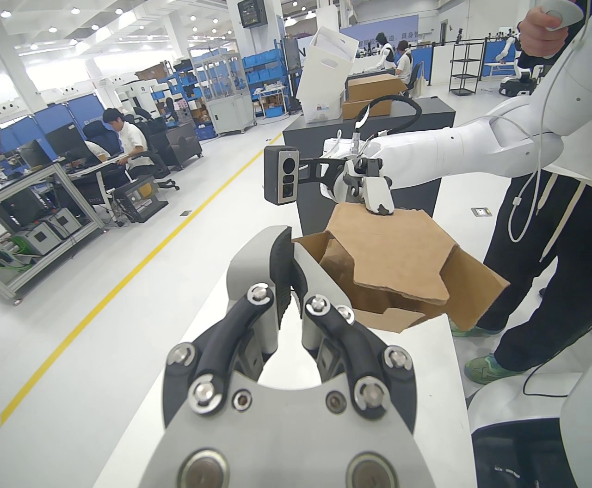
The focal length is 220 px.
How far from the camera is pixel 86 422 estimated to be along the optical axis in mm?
1024

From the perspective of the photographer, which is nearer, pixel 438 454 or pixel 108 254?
pixel 438 454

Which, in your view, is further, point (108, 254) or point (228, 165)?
point (228, 165)

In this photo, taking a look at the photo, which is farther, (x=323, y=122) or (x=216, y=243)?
(x=216, y=243)

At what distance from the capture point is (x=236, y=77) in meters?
4.988

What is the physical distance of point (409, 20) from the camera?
4.738 meters

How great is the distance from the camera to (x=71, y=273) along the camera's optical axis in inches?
82.85

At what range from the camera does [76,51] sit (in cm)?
473.1

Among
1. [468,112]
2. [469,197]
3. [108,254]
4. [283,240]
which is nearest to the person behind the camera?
[283,240]

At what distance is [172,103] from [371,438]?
528.8cm

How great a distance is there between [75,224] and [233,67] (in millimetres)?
4728

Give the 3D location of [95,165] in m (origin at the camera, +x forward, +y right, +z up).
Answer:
(2.380, -2.196, 0.928)

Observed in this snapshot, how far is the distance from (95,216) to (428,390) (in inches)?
134.34

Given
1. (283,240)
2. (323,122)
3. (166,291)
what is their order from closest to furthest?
(283,240)
(323,122)
(166,291)

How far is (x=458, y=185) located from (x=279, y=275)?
2.607 metres

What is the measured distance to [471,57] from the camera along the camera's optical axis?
449.0cm

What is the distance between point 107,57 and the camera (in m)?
4.985

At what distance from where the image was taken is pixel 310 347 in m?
0.092

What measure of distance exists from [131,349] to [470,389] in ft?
5.856

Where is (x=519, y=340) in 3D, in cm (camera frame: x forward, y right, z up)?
(74.2, 84.6, -34.3)

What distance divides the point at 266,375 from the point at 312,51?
1178 mm

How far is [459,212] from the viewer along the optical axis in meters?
1.745

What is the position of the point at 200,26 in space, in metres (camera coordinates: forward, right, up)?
(5.348, -2.313, 5.751)
